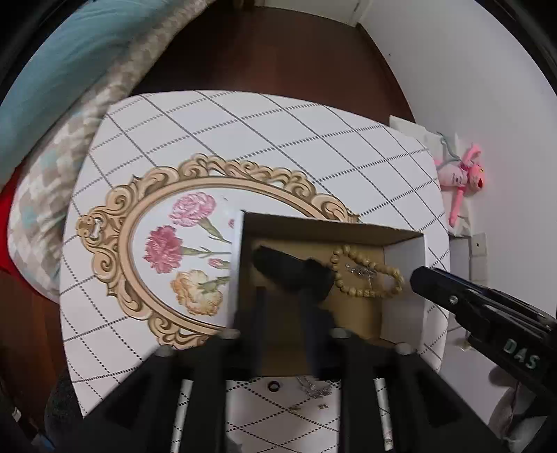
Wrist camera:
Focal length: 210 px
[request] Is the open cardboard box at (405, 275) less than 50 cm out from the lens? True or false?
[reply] True
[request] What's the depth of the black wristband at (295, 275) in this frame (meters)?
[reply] 0.173 m
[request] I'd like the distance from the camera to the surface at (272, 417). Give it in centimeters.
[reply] 17.9 cm
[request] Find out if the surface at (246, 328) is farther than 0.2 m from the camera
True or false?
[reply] False
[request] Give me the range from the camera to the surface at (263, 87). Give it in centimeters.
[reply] 79.2 cm
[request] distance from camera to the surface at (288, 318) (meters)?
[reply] 0.205 m
